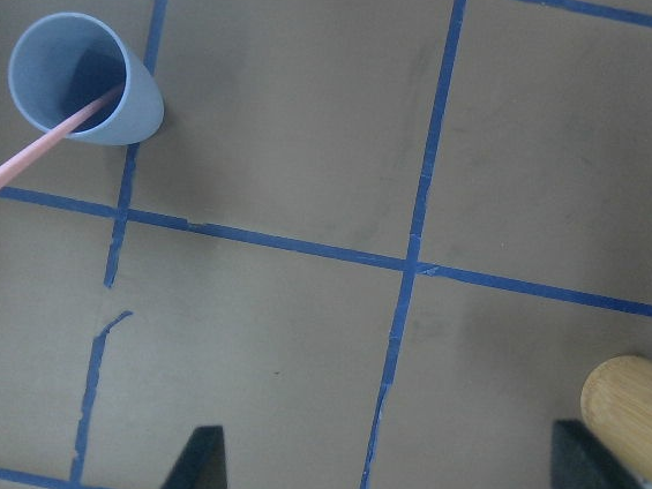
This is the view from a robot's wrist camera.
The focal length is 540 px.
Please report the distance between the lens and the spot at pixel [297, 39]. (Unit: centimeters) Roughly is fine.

44 centimeters.

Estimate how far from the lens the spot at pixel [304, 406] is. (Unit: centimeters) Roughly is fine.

The depth is 45 centimeters.

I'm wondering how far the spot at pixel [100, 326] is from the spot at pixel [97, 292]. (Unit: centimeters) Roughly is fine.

approx 3 centimeters

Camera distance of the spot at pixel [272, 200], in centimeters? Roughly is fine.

Approximately 44 centimeters.

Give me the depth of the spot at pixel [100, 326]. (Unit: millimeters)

454 millimeters.

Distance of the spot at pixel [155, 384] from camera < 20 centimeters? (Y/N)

N.

